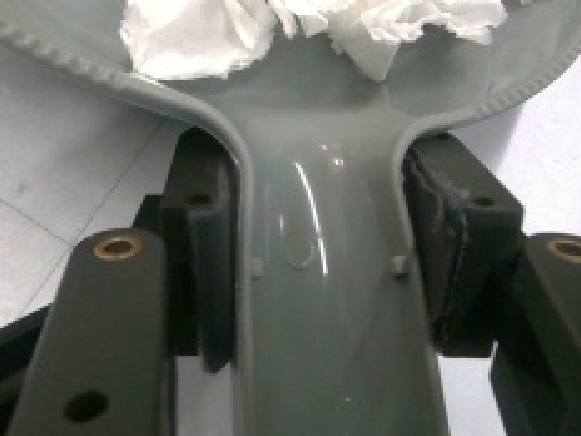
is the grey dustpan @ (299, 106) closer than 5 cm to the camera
no

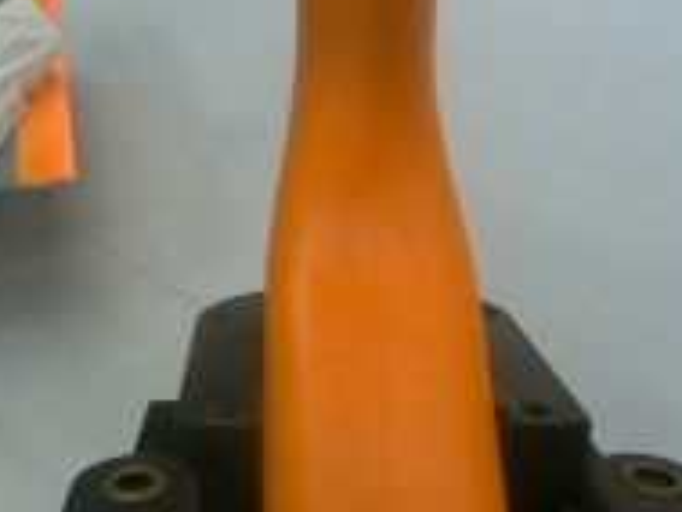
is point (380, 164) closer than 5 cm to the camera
no

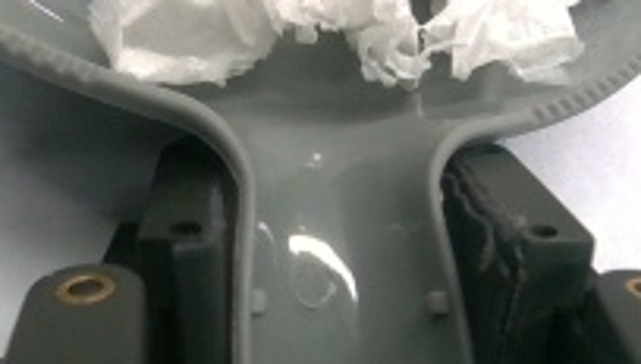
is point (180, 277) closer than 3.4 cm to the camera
no

